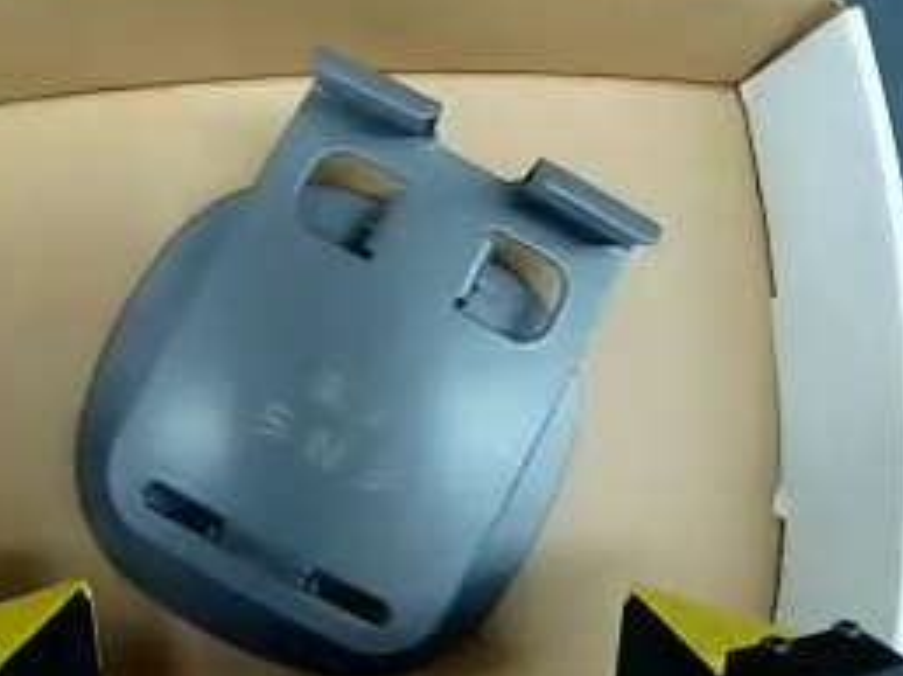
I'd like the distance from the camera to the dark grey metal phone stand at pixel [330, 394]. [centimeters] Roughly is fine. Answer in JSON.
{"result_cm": 11}
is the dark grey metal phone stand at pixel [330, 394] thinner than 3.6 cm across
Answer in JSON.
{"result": false}
